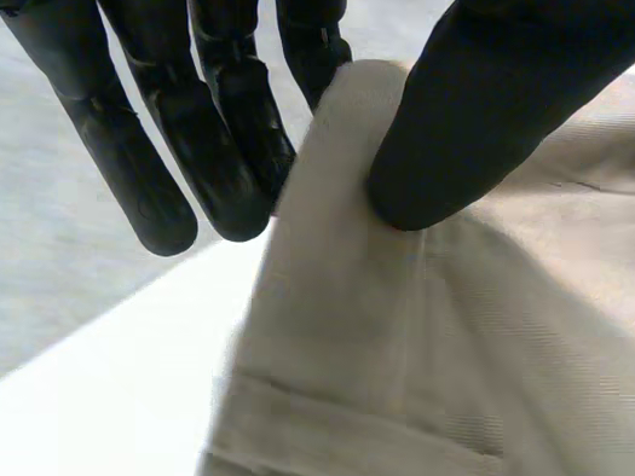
greater camera distance (the spot at 421,24, the spot at 15,270)	The spot at 421,24
farther from viewpoint the spot at 70,249 vs the spot at 117,319	The spot at 70,249
sensor-to-spot at 171,283 distance	47.8 centimeters
